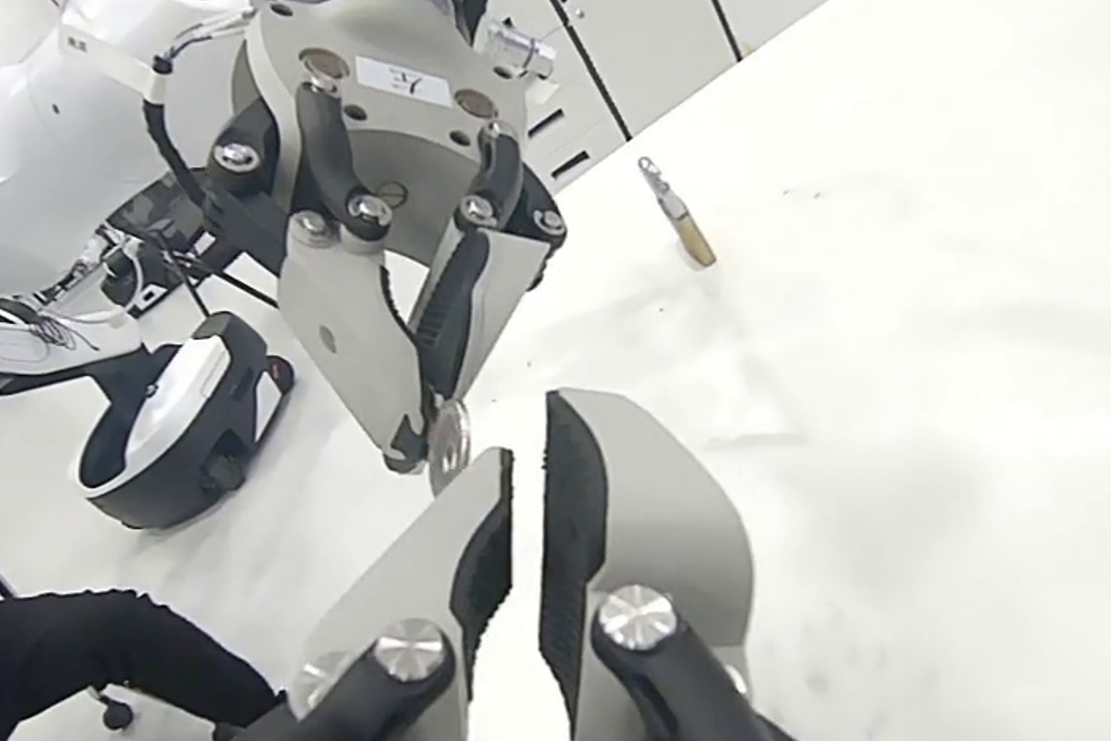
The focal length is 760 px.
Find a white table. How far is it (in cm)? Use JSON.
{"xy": [1046, 277], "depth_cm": 27.9}
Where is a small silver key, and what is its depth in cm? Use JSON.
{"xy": [452, 435], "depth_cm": 14.8}
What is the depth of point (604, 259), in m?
0.493
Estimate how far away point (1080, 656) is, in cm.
19.4
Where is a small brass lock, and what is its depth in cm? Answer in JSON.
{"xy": [686, 226], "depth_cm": 42.0}
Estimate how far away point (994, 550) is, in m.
0.225
